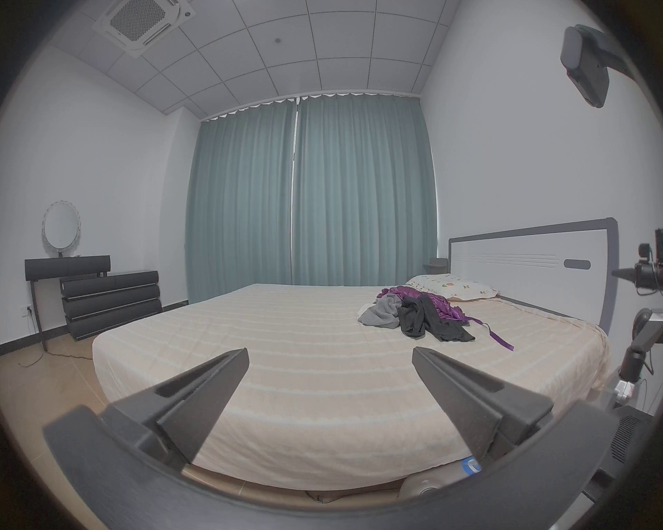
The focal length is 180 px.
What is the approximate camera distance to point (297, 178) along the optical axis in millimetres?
1954

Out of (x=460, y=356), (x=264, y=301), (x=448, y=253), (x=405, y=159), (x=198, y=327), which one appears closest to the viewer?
(x=460, y=356)

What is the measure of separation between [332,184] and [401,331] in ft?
5.801

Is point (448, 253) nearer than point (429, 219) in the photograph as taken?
Yes

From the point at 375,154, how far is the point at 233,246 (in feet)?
6.737

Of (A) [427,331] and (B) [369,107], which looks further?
(B) [369,107]

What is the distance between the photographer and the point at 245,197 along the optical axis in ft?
6.615

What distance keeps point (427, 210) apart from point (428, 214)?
0.134 ft

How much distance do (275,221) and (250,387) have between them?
1.905m

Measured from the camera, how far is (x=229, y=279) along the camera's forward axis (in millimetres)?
2103

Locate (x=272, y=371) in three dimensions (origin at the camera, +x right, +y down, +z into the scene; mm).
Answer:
(-149, 273, 404)

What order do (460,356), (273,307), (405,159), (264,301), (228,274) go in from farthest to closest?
(228,274), (405,159), (264,301), (273,307), (460,356)

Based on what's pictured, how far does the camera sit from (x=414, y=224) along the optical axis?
190.0cm

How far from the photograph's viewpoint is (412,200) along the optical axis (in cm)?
188.1

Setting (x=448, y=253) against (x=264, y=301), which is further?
(x=448, y=253)

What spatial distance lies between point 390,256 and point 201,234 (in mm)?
2450

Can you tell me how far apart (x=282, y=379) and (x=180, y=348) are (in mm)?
370

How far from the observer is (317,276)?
2.008 metres

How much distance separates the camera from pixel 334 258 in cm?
198.1

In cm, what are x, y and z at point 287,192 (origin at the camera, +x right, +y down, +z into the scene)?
(-51.1, -85.1, 197.3)

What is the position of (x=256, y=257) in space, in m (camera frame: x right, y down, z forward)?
(-0.898, -0.095, 2.053)

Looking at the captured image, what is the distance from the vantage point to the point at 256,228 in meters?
2.030

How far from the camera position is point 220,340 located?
53.6 centimetres
